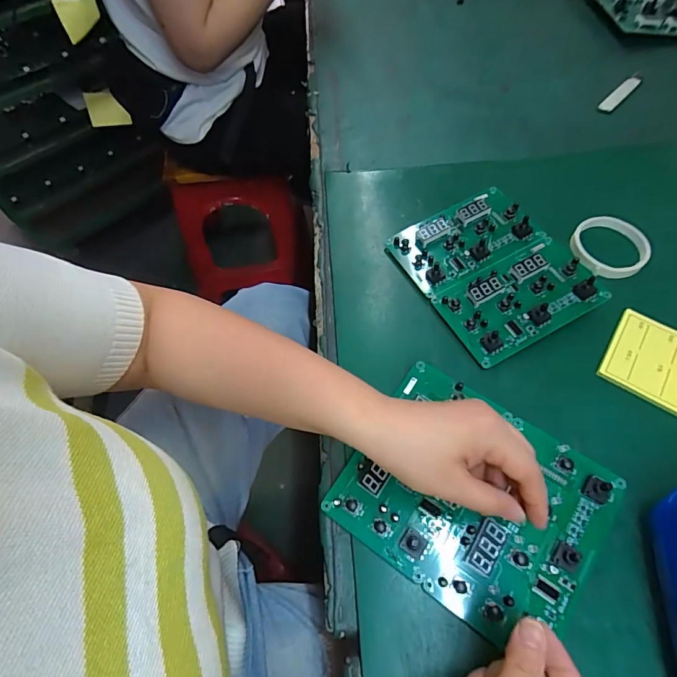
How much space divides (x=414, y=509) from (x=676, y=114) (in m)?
0.760

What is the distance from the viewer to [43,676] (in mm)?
161

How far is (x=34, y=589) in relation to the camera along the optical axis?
0.168 metres

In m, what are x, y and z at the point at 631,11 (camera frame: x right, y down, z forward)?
(0.589, -0.657, 0.845)

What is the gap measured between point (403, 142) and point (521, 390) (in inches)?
16.65

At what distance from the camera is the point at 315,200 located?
0.584m

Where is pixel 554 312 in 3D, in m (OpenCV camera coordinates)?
(0.234, -0.028, 0.457)

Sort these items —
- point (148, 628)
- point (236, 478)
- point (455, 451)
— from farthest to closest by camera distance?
point (236, 478) > point (455, 451) > point (148, 628)

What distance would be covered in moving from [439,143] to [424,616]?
2.014 feet

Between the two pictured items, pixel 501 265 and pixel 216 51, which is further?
pixel 216 51

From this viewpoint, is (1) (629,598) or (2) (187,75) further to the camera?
(2) (187,75)

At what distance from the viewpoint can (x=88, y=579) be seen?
187 millimetres

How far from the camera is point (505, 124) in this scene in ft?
2.203

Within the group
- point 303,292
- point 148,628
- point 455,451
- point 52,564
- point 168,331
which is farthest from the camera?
point 303,292

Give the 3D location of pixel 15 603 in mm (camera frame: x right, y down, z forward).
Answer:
(-125, 102, 162)

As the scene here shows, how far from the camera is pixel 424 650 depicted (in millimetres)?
321

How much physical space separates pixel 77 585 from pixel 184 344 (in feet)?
0.568

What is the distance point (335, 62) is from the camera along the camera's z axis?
0.771 m

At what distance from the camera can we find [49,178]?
125.3cm

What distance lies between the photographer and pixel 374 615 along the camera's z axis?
33.4 cm

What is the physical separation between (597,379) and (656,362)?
67mm

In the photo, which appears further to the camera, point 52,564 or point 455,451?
point 455,451

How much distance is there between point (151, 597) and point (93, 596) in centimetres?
3.1
